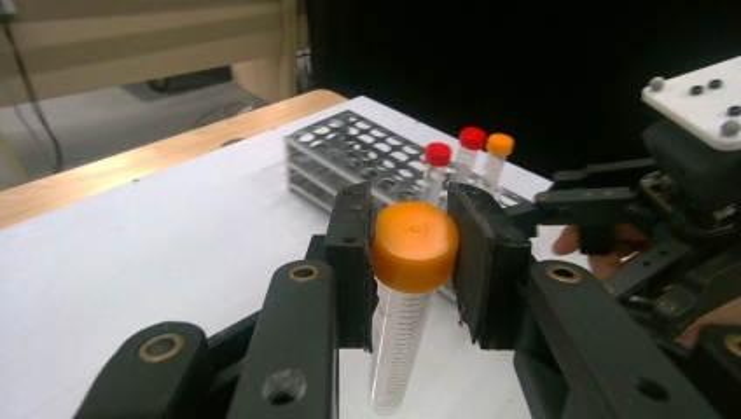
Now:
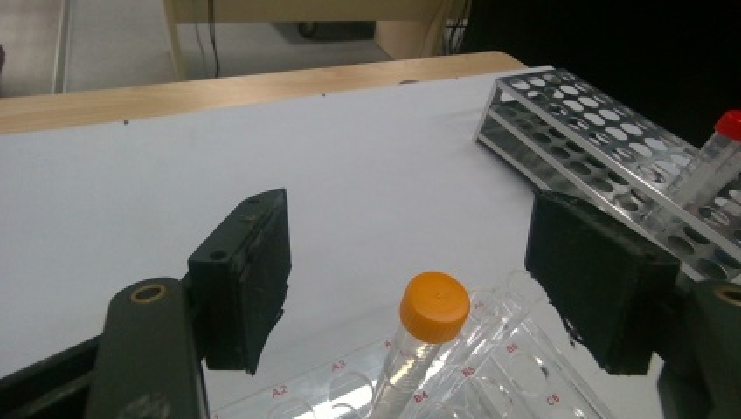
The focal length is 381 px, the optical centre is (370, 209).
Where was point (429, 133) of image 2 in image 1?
[245, 193]
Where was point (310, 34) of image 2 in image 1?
[164, 87]
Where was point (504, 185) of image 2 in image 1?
[316, 227]
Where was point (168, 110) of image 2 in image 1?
out of view
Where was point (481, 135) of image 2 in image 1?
[292, 184]
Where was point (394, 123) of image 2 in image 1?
[210, 191]
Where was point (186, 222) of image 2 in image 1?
out of view
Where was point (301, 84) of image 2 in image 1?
[116, 171]
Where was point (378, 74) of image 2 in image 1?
[200, 140]
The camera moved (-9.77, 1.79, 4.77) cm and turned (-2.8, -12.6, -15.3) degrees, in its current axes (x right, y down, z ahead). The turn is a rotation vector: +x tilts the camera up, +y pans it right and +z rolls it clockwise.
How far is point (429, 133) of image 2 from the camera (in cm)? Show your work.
In image 1: (245, 193)
Lens distortion: small
Without the rotation = (245, 193) rotated by (2.8, 12.6, 15.3) degrees = (342, 155)
Parallax in x = 342 − 429 = -87 px
Pixels from centre = 342 − 370 = -28 px
Depth = (focal length × move right − pixels from centre × move ahead) / parallax = (381 × (-9.77) − (-28) × 4.77) / (-87) = (-3722.37 − (-133.56)) / (-87) = -3588.81 / (-87) = 41.3 cm
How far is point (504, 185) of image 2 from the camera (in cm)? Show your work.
In image 1: (316, 227)
Lens distortion: small
Without the rotation = (316, 227) rotated by (2.8, 12.6, 15.3) degrees = (399, 205)
Parallax in x = 399 − 504 = -105 px
Pixels from centre = 399 − 370 = 29 px
Depth = (focal length × move right − pixels from centre × move ahead) / parallax = (381 × (-9.77) − 29 × 4.77) / (-105) = (-3722.37 − 138.33) / (-105) = -3860.7 / (-105) = 36.8 cm
